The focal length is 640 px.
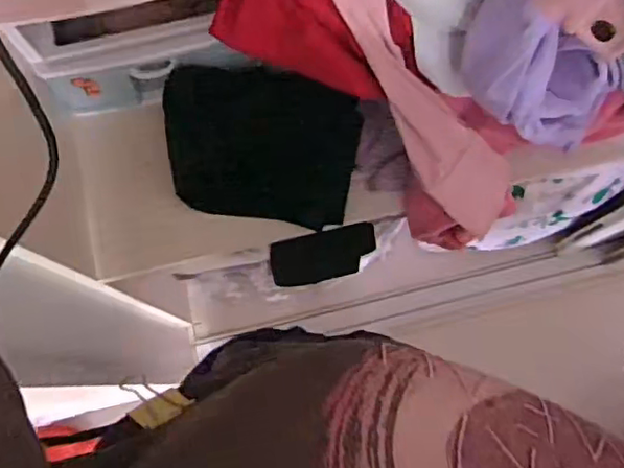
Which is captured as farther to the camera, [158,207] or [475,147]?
[158,207]

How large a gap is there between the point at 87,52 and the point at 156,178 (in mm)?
183

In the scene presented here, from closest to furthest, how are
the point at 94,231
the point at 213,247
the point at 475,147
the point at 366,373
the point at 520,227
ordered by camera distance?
the point at 366,373 → the point at 475,147 → the point at 94,231 → the point at 213,247 → the point at 520,227

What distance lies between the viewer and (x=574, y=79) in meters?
0.558

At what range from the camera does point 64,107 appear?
745 millimetres

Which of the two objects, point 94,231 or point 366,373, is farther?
point 94,231

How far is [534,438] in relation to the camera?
284 millimetres

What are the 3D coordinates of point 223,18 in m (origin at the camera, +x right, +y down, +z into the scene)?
(-0.083, -0.202, 0.600)

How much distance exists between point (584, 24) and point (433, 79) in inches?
8.86

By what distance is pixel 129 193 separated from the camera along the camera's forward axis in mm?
798

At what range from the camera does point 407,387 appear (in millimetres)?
276

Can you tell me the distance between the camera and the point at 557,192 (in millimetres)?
926

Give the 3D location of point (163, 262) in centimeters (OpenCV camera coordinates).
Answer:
(-19.3, 3.7, 83.3)

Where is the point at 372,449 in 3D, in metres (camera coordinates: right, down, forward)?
(0.024, 0.085, 0.251)

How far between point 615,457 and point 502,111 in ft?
1.160

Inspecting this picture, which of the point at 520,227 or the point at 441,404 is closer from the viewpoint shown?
the point at 441,404

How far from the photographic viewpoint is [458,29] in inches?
23.09

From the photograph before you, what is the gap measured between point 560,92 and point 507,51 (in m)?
0.063

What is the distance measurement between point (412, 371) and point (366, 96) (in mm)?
422

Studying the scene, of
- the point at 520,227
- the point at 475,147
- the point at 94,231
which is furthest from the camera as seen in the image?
the point at 520,227

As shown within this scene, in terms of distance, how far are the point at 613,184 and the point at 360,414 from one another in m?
0.830

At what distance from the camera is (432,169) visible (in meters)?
0.695

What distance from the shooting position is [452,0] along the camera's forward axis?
1.917 feet
